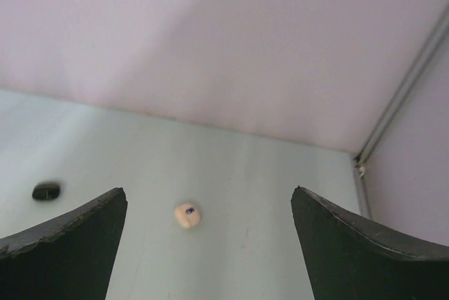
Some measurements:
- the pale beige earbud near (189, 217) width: 4.5 cm
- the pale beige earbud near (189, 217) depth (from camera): 59.4 cm
